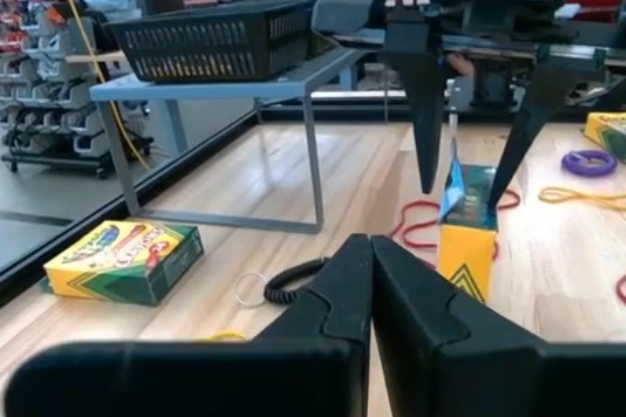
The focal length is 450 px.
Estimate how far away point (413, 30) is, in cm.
22.2
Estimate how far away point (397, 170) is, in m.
0.508
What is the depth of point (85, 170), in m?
2.860
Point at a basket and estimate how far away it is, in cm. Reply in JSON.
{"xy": [236, 41], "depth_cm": 33.7}
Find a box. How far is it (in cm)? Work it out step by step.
Pixel: (124, 265)
Endpoints: (61, 254), (188, 267)
Size in the image = sqrt((188 - 61)**2 + (267 - 254)**2) = 128 px
Physical size ~ 10.2 cm
Depth = focal length * physical size / size in the image = 450 * 10.2 / 128 = 35.9 cm
